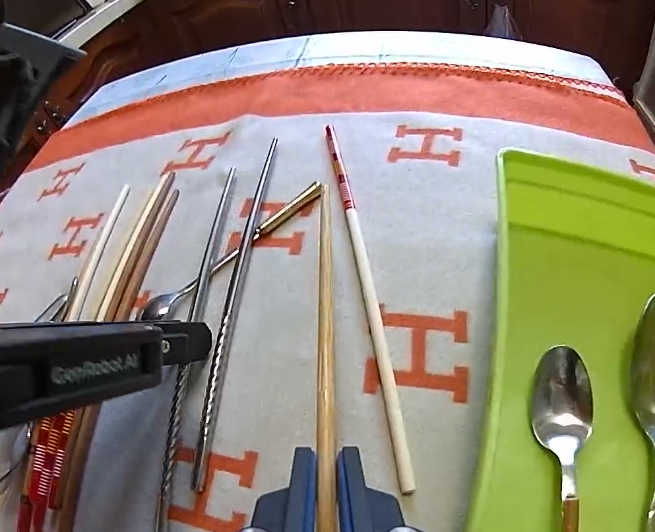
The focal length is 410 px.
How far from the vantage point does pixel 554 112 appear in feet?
0.891

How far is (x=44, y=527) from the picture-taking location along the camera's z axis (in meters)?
0.144

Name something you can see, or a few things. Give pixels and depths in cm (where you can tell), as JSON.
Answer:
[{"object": "bamboo chopstick", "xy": [324, 329]}, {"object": "lime-green plastic tray", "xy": [588, 243], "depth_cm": 19.1}, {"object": "wooden-handled spoon", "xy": [561, 401], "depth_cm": 13.3}]

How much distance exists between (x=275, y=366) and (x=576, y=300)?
5.95 inches

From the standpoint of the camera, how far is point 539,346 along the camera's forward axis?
162mm

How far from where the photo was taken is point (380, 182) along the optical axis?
0.242m

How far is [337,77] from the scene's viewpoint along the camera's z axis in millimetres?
338

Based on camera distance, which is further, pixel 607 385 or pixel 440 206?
pixel 440 206

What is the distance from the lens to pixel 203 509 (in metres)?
0.144

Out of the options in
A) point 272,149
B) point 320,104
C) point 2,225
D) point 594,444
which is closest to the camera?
point 594,444

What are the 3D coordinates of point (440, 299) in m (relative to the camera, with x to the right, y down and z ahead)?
(0.054, 0.015, 0.187)

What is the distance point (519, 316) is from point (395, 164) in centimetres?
12.6

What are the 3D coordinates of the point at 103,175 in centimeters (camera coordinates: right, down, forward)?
(-20.2, -9.3, 32.5)

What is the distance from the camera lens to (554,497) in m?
0.121

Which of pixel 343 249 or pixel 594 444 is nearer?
pixel 594 444

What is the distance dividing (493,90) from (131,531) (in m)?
0.387

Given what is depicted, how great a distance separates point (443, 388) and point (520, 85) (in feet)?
0.922

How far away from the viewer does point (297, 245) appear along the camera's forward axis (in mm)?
222
